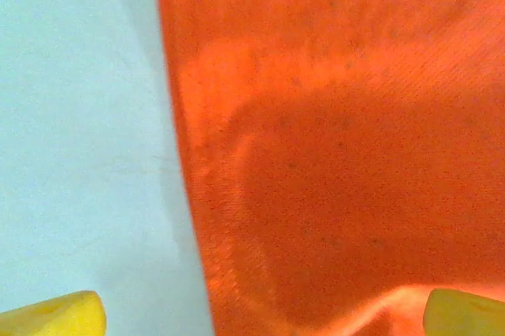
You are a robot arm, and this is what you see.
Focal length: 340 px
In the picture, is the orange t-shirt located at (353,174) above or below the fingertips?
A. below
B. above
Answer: B. above
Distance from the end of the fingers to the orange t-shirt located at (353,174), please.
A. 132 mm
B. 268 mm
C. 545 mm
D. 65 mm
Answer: D. 65 mm
